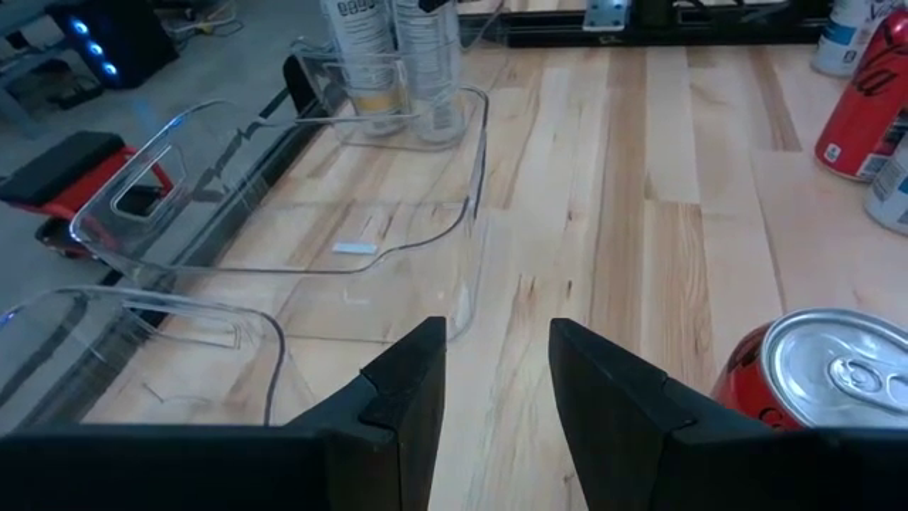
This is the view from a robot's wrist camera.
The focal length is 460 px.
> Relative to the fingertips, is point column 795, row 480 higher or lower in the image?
Lower
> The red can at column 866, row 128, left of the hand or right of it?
Right
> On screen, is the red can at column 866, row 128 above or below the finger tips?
Above
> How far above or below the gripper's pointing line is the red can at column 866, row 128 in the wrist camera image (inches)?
1.3 inches up
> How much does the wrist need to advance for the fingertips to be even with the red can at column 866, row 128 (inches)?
About 10.0 inches
